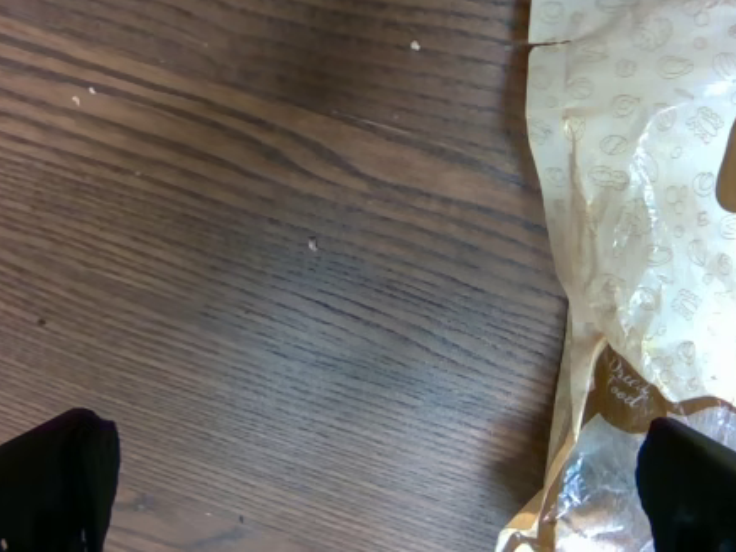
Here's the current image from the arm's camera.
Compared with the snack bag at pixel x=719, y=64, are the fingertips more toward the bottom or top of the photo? bottom
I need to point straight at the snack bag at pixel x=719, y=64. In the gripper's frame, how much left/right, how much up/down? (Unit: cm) right by 7.2 cm / up by 5.7 cm
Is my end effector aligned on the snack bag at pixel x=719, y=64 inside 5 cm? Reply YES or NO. NO
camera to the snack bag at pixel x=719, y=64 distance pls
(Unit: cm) roughly 11.1 cm
